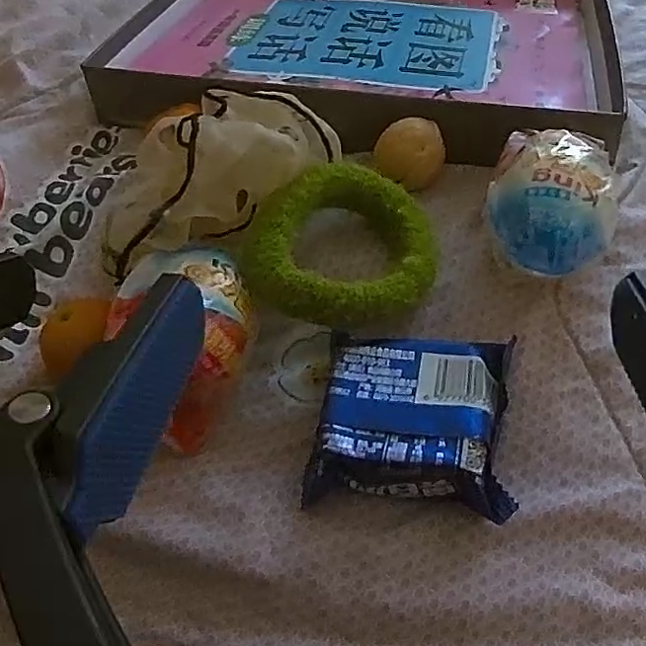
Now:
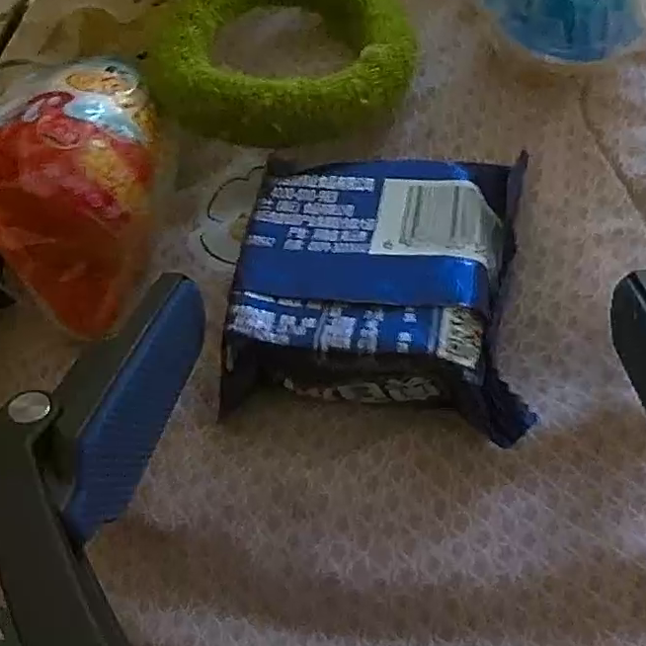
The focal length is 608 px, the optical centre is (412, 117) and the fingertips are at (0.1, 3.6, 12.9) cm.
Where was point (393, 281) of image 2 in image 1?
[430, 420]
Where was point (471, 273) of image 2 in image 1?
[480, 417]
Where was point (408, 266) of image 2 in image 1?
[439, 411]
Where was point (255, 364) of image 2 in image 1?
[333, 471]
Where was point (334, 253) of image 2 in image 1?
[390, 401]
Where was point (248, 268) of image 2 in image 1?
[333, 409]
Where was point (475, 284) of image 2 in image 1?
[483, 424]
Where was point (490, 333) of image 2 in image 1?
[490, 454]
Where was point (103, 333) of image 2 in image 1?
[198, 448]
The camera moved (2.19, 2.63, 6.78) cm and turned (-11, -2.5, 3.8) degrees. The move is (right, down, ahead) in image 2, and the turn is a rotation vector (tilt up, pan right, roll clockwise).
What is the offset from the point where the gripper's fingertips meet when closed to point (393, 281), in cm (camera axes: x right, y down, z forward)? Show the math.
Same point in image 1: (430, 420)
Lens distortion: noticeable, but triangulation still works here
Without the rotation = (430, 420) rotated by (11, 2.5, -3.8) degrees = (469, 284)
Shift in x = 469 − 393 = 76 px
Pixels from centre = 469 − 412 = 57 px
Depth = (focal length × move right − pixels from centre × move ahead) / shift = (608 × 2.19 − 57 × 6.78) / 76 = (1331.52 − 386.46) / 76 = 945.06 / 76 = 12.4 cm
Right of the camera = (x − centre x) × depth / focal length = (393 − 412) × 12.4 / 608 = -0.4 cm
Down from the camera = (y − centre y) × depth / focal length = (281 − 117) × 12.4 / 608 = 3.3 cm
From the fingertips = (right, down, depth) − fingertips = (-0.4, 3.3, 12.4) − (0.1, 3.6, 12.9) = (-0.5, -0.3, -0.5) cm
If I closed now, would that point be between the fingertips? yes
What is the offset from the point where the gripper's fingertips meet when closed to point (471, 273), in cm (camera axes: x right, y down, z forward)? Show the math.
Same point in image 1: (480, 417)
Lens distortion: too large to triangulate
Estimated depth ≈ 11.5 cm
Right of the camera = (x − centre x) × depth / focal length = (471 − 412) × 11.5 / 608 = 1.1 cm
Down from the camera = (y − centre y) × depth / focal length = (273 − 117) × 11.5 / 608 = 3.0 cm
From the fingertips = (right, down, depth) − fingertips = (1.1, 3.0, 11.5) − (0.1, 3.6, 12.9) = (1.0, -0.6, -1.4) cm
If I closed now, would that point be between the fingertips? yes
